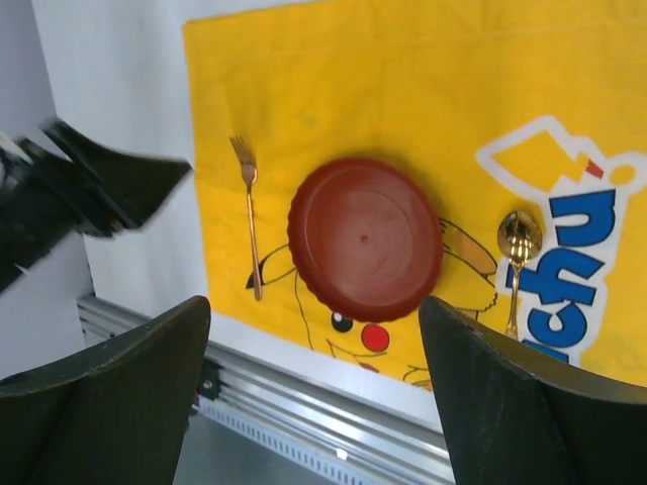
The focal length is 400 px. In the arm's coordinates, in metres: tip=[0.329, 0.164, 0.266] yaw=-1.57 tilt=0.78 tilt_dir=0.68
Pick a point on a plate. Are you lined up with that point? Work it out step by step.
Plate: pixel (364, 237)
Where the gripper would land if lowered vertically: (462, 202)
Offset right in the image ≈ -0.096 m
Offset up in the image ≈ -0.048 m
Image right, in the arm's axes = (cos(yaw), sin(yaw)) = (cos(-1.57), sin(-1.57)) = (0.001, -1.000)
Image up, in the arm's axes = (-sin(yaw), cos(yaw)) = (1.000, 0.001)
Move = offset right * image right + offset up * image up = -0.096 * (0.001, -1.000) + (-0.048) * (1.000, 0.001) = (-0.048, 0.096) m
Target = tip + move = (0.329, 0.164) + (-0.048, 0.096) = (0.281, 0.260) m
Length of the move = sqrt((-0.048)^2 + 0.096^2) = 0.107 m
Lined up (within 0.02 m)? 0.107 >= 0.02, so no
